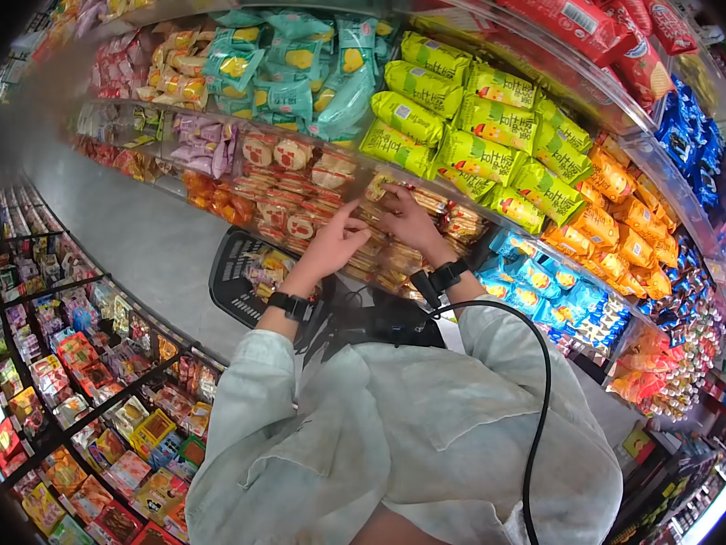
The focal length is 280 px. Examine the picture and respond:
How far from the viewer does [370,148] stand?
35.3cm

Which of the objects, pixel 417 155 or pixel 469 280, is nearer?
pixel 417 155

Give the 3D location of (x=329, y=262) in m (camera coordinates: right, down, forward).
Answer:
(-0.052, -0.015, 0.429)

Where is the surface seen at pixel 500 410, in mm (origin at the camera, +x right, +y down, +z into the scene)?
(135, 136, 227)

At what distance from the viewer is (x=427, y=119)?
0.959 feet

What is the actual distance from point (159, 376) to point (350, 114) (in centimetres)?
176.5

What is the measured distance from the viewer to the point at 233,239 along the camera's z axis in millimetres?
1080

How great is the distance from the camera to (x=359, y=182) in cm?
53.8

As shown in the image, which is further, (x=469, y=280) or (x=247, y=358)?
(x=469, y=280)

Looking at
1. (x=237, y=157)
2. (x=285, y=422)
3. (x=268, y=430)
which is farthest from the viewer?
(x=237, y=157)

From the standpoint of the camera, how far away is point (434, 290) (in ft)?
1.50

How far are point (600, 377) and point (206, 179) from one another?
139.0 cm

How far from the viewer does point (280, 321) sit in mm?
390

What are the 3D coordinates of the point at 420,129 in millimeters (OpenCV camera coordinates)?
(67, -172, 299)

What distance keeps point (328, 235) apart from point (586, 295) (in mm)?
534

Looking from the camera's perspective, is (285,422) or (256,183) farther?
(256,183)

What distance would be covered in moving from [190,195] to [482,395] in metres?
0.99

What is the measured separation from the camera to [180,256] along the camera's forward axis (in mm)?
1597

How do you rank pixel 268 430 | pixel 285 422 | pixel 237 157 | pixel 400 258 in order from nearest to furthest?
pixel 268 430, pixel 285 422, pixel 237 157, pixel 400 258

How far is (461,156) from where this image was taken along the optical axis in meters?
0.31

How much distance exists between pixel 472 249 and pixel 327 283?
23.65 inches

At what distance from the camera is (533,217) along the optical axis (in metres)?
0.34

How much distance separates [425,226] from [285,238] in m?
0.47
